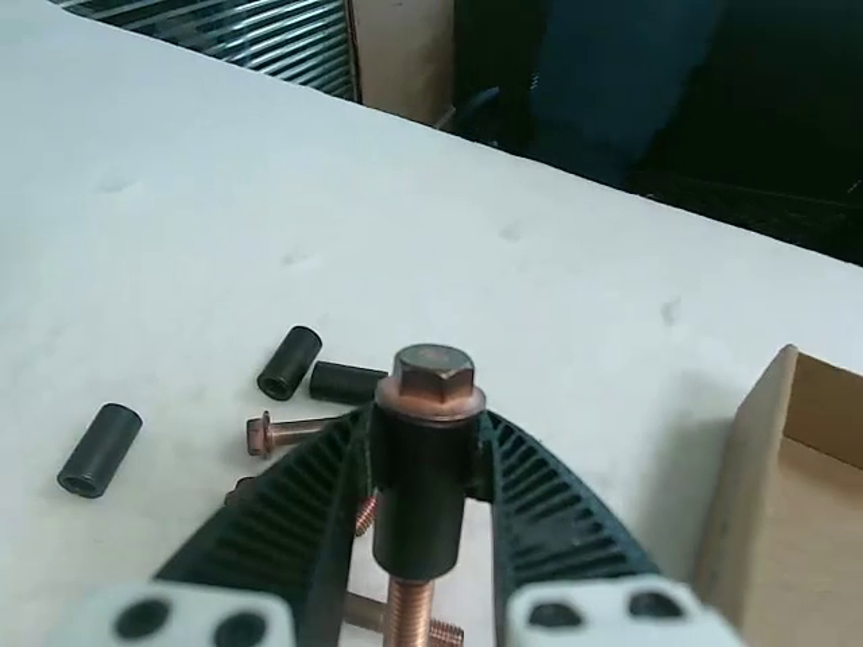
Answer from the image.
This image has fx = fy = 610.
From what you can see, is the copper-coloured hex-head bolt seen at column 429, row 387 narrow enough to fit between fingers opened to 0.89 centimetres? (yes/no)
No.

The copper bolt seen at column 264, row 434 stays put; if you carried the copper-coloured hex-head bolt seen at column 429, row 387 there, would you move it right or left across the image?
Left.

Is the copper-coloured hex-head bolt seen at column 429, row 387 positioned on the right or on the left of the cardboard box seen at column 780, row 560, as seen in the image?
Left.

